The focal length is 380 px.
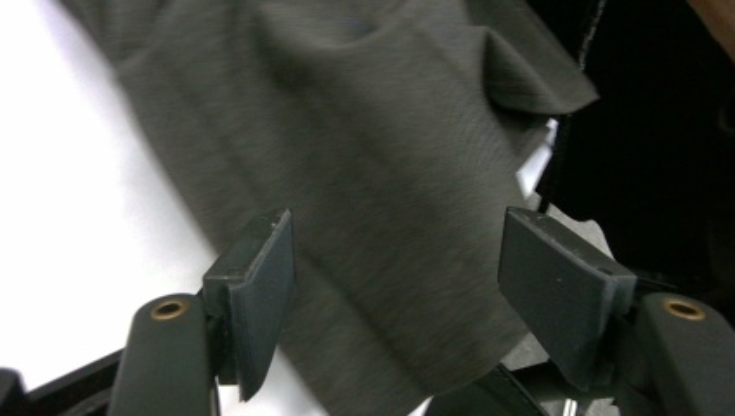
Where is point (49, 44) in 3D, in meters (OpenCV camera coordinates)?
(-0.166, -0.086, 0.196)

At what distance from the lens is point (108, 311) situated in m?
0.164

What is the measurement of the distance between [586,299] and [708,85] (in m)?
1.079

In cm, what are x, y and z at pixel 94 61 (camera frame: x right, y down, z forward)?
(-14.9, -8.0, 20.5)

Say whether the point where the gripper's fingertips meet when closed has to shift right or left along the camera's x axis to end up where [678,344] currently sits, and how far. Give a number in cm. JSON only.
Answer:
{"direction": "right", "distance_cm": 3.8}

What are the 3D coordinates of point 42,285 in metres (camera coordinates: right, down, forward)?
(-0.134, 0.032, 0.155)

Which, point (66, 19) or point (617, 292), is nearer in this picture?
point (617, 292)

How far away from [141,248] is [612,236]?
138.8cm

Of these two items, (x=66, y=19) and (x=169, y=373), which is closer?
(x=169, y=373)

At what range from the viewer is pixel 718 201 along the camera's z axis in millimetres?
976

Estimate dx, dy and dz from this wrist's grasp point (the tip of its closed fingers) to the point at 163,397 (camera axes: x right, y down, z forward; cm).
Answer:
(-3.8, 1.9, -6.3)

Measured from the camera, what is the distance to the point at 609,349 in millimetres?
72

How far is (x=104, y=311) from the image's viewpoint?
0.163 metres

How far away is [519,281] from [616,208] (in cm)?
129.8

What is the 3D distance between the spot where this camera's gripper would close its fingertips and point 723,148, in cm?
117.9

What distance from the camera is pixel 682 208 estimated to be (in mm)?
1041

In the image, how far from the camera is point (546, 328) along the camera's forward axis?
3.35 inches

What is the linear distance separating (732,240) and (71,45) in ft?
4.497

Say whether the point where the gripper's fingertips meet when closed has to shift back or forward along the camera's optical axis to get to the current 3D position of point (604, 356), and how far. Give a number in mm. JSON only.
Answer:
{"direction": "back", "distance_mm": 40}

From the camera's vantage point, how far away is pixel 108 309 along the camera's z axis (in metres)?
0.164

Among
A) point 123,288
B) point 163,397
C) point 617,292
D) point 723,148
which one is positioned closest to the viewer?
point 163,397

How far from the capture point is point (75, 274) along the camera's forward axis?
0.533 feet

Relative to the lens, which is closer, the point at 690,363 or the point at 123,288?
the point at 690,363

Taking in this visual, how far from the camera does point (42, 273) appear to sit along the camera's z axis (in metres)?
0.156

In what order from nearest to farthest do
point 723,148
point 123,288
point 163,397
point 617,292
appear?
point 163,397 → point 617,292 → point 123,288 → point 723,148

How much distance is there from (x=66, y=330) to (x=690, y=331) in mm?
202

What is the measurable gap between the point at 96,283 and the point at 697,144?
1.226 m
